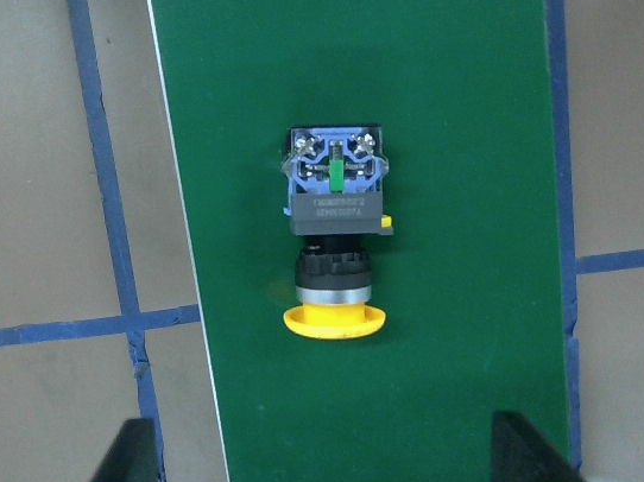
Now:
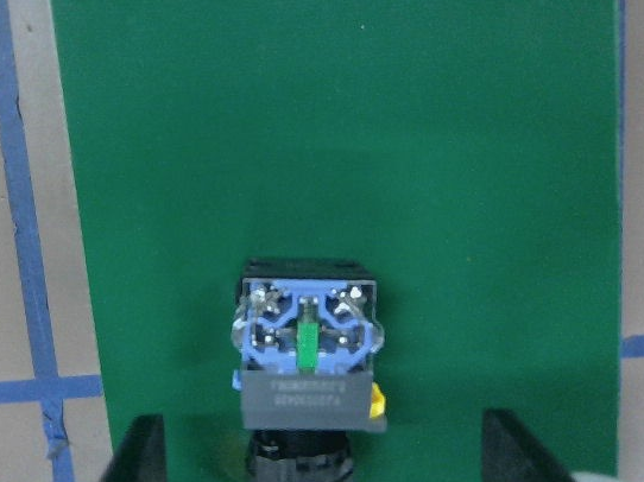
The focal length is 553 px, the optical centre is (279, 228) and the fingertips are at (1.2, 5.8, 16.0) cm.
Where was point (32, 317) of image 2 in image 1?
[118, 266]
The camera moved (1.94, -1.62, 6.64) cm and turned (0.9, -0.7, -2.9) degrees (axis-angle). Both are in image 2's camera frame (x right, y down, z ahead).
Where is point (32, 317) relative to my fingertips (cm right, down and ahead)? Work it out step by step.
Match in image 1: (118, 266)
Lens distortion: small
Corrected for the turn = (118, 266) rotated by (-0.9, 0.7, 2.9) degrees = (123, 267)
Disparity in x = 123 − 32 = 91 px
Pixels from centre = 123 − 279 = -156 px
Depth = (focal length × move right − pixels from centre × move ahead) / disparity = (553 × 1.94 − (-156) × 6.64) / 91 = (1072.82 − (-1035.84)) / 91 = 2108.66 / 91 = 23.2 cm
Right of the camera = (x − centre x) × depth / focal length = (32 − 279) × 23.2 / 553 = -10.4 cm
Down from the camera = (y − centre y) × depth / focal length = (317 − 228) × 23.2 / 553 = 3.7 cm
From the fingertips = (right, down, depth) − fingertips = (-10.4, 3.7, 23.2) − (1.2, 5.8, 16.0) = (-11.6, -2.1, 7.2) cm
Would the fingertips close on that exact spot? no
